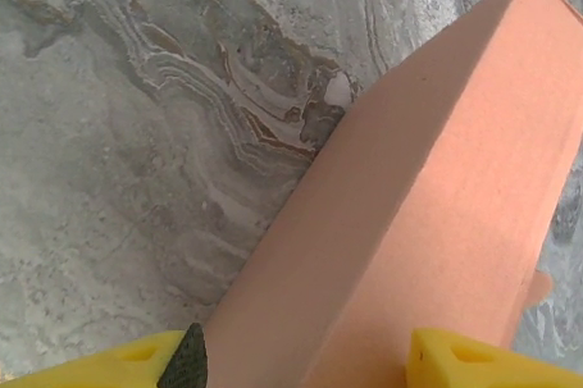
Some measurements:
fingertip distance (the paper box at (414, 223)) (m): 0.036
